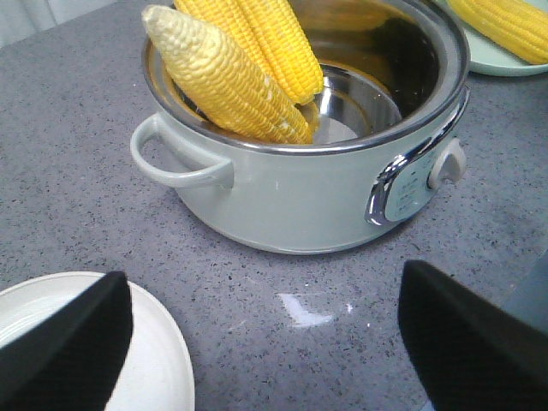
Up-down offset from the TCP line to the corn at pixel (211, 68), per the wrist camera? (in cm) A rough figure will do. Use a full sentence. Answer: Looking through the wrist camera, the vertical separation between the gripper's forward line and the corn at pixel (211, 68) is 5 cm up.
How far the fingers are from the pot at pixel (392, 56)? (in cm) A rough figure will do. Use a full sentence. Answer: The Euclidean distance from the gripper fingertips to the pot at pixel (392, 56) is 31 cm.
The cream plate at pixel (157, 378): lateral and vertical shift needed to align the TCP? (in cm) A rough figure will do. Use a full sentence. Answer: Lining up the fingers on the cream plate at pixel (157, 378) means moving them 7 cm left and 15 cm down.
is the corn at pixel (211, 68) left of the jaws
Reply YES or NO. Answer: YES
Tool tip moves 6 cm along its heading. Still short of the cream plate at pixel (157, 378) afterwards? Reply YES or NO. Answer: YES
Can you tell how far the corn at pixel (211, 68) is from the camera? (in cm) A rough figure will do. Use a full sentence. Answer: The corn at pixel (211, 68) is at a depth of 22 cm.
